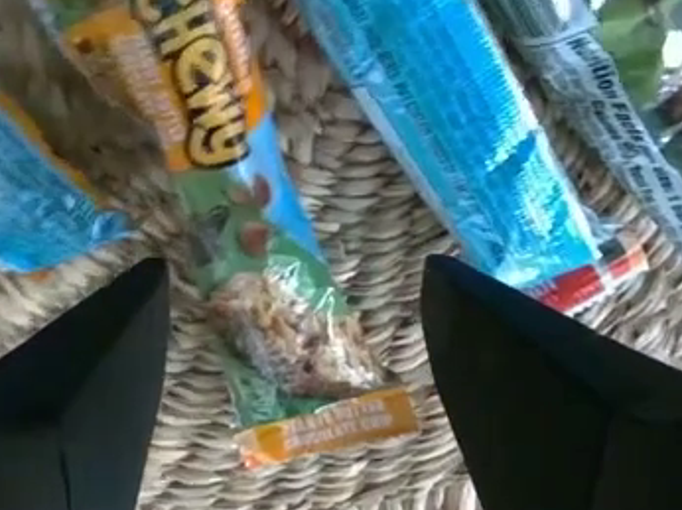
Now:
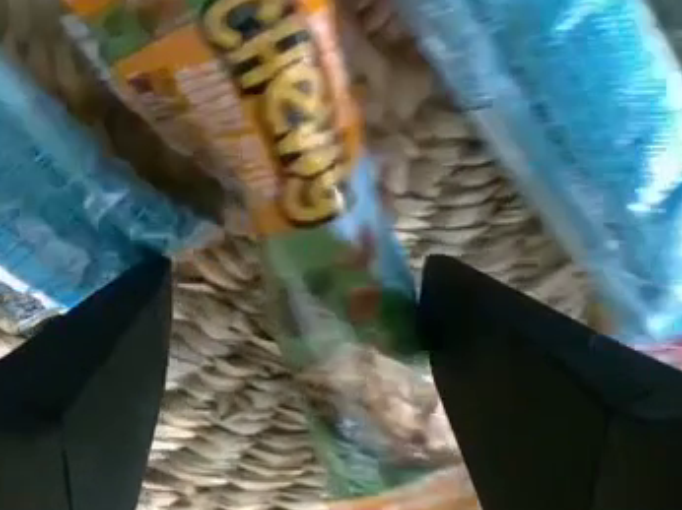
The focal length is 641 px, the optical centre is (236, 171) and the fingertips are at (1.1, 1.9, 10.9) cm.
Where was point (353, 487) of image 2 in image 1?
[257, 414]
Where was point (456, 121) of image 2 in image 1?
[351, 104]
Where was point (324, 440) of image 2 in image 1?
[227, 365]
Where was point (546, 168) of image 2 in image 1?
[408, 136]
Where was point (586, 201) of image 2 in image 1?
[441, 165]
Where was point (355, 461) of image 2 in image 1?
[256, 386]
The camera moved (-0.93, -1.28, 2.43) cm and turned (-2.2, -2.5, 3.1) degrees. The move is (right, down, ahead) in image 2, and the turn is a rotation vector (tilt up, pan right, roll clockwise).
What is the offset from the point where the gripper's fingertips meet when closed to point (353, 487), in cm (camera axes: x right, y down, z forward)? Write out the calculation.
Match in image 1: (257, 414)
Lens distortion: small
Corrected for the turn = (257, 414) rotated by (2.2, 2.5, -3.1) degrees = (297, 385)
Shift in y = 385 - 487 = -102 px
Pixels from centre = 385 - 171 = 214 px
Depth = (focal length * move down - pixels from centre * move ahead) / shift = (641 * (-1.28) - 214 * 2.43) / (-102) = (-820.48 - 520.02) / (-102) = -1340.5 / (-102) = 13.1 cm
Right of the camera = (x - centre x) * depth / focal length = (353 - 236) * 13.1 / 641 = 2.4 cm
Down from the camera = (y - centre y) * depth / focal length = (487 - 171) * 13.1 / 641 = 6.5 cm
From the fingertips = (right, down, depth) - fingertips = (2.4, 6.5, 13.1) - (1.1, 1.9, 10.9) = (1.3, 4.6, 2.2) cm
If I closed now, would that point be between the fingertips? no
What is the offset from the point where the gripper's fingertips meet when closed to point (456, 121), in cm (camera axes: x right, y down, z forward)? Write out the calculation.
Match in image 1: (351, 104)
Lens distortion: small
Corrected for the turn = (351, 104) rotated by (2.2, 2.5, -3.1) degrees = (376, 71)
Shift in x = 376 - 456 = -80 px
Pixels from centre = 376 - 236 = 140 px
Depth = (focal length * move right - pixels from centre * move ahead) / shift = (641 * (-0.93) - 140 * 2.43) / (-80) = (-596.13 - 340.2) / (-80) = -936.33 / (-80) = 11.7 cm
Right of the camera = (x - centre x) * depth / focal length = (456 - 236) * 11.7 / 641 = 4.0 cm
Down from the camera = (y - centre y) * depth / focal length = (121 - 171) * 11.7 / 641 = -0.9 cm
From the fingertips = (right, down, depth) - fingertips = (4.0, -0.9, 11.7) - (1.1, 1.9, 10.9) = (2.9, -2.8, 0.8) cm
If I closed now, would that point be between the fingertips? no
